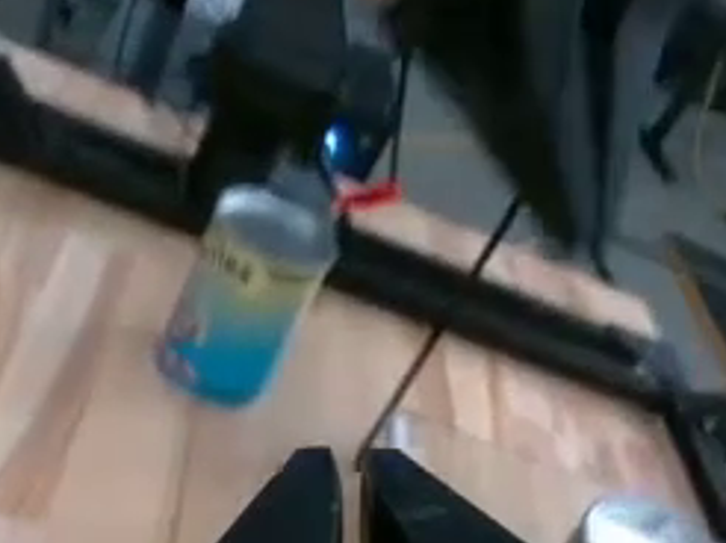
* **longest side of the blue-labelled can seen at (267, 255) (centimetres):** 11.6
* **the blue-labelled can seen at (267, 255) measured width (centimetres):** 6.0
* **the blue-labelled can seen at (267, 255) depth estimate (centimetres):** 47.1
